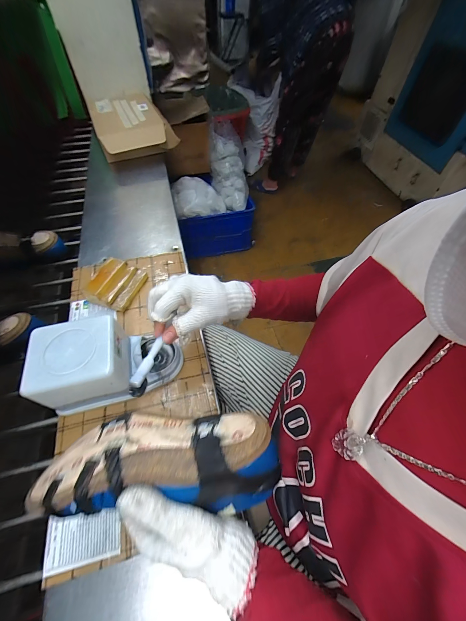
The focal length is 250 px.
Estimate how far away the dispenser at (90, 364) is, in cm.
37.5
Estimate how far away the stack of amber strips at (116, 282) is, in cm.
49.8
